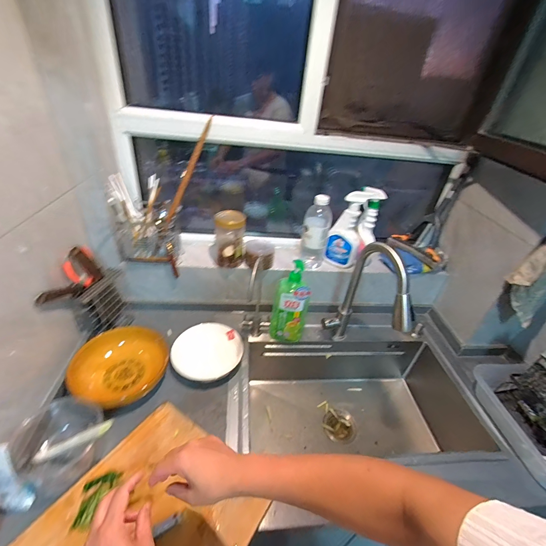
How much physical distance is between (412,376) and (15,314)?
121.4 centimetres

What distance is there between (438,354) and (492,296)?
257mm

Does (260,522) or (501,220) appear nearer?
(260,522)

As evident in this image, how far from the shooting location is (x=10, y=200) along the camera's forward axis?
52.8 cm

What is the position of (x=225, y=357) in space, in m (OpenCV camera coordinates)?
(-0.144, 0.254, 0.859)

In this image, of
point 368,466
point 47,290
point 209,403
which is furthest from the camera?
point 209,403

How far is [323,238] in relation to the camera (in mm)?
907

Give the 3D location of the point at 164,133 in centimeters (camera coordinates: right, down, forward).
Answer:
(-31.7, -40.7, 83.2)

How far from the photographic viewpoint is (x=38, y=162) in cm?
59.0

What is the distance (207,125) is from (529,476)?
121.2 centimetres

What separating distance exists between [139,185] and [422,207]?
1017 millimetres

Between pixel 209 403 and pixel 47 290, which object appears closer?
pixel 47 290

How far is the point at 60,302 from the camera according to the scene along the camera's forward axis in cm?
68.7

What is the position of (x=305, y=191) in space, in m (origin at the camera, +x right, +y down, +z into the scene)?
(0.134, -0.341, 1.188)

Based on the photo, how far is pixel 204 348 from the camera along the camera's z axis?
84.9cm

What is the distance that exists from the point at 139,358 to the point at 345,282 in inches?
27.12

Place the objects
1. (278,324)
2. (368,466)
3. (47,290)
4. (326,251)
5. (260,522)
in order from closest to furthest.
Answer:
(368,466) < (260,522) < (47,290) < (278,324) < (326,251)

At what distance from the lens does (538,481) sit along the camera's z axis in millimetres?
668

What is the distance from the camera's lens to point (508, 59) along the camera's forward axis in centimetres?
80.3

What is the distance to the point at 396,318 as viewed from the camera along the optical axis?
69.0 cm

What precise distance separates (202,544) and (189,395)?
0.315 metres

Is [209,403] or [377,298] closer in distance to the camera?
[209,403]

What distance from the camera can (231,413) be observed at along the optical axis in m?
0.721
